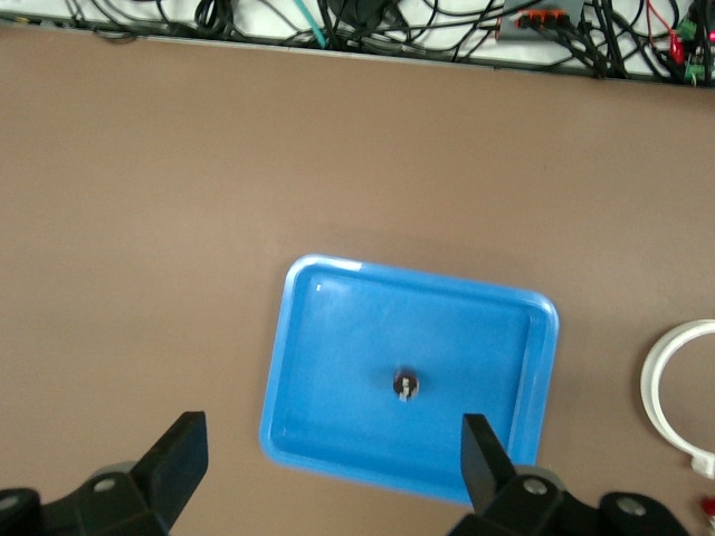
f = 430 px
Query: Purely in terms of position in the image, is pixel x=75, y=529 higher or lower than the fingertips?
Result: Lower.
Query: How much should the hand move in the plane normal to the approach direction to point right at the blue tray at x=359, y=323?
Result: Right 0.007 m / down 0.037 m.
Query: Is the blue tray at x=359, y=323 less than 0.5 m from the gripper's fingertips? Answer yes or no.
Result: Yes.
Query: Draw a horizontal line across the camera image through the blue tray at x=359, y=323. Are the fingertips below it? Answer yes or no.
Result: Yes.
